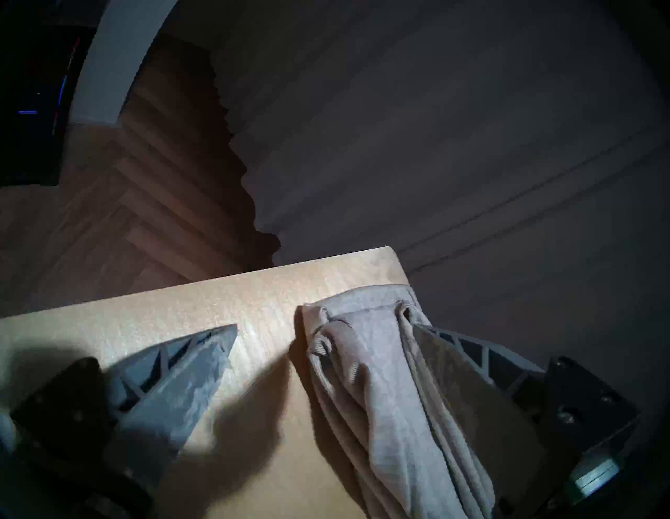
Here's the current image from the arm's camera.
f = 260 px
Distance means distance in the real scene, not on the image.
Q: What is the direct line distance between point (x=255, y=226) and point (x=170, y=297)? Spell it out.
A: One thousand two hundred two millimetres.
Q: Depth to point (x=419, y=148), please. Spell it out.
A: Eight hundred thirty-five millimetres.
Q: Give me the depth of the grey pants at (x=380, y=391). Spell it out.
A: One hundred forty-seven millimetres.
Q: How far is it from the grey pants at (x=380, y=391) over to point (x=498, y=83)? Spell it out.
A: Nine hundred fifty millimetres.
